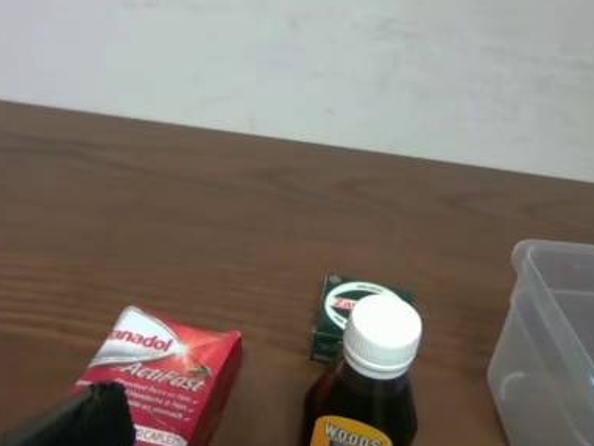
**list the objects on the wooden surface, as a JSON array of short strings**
["red Panadol box", "dark bottle", "small green box", "clear plastic container"]

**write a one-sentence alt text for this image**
Two small medicine boxes, a dark bottle and a clear plastic container sit on a brown wooden surface against a white background.

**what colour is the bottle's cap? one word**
White

**Please compare the red Panadol box at pixel 161,401 and the point at 441,361 and say which is nearer to the camera. Return JSON.**
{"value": "red Panadol box at pixel 161,401"}

**the point at 487,69 further from lens than the point at 504,287
Return JSON.**
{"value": true}

